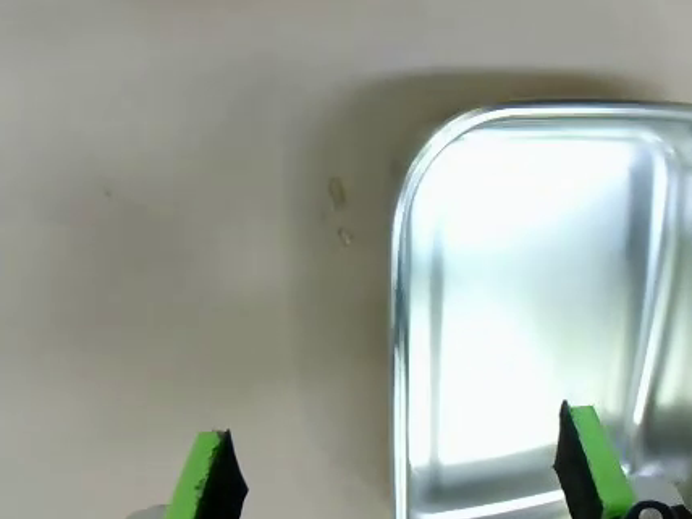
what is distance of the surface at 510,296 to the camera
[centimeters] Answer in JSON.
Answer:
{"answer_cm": 20.1}
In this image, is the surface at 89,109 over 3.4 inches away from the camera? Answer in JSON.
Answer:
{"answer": true}
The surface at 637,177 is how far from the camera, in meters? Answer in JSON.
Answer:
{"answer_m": 0.194}
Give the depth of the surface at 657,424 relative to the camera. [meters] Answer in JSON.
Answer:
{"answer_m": 0.214}
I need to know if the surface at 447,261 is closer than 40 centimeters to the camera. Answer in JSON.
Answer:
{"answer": true}
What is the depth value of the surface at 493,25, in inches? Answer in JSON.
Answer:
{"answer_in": 6.7}
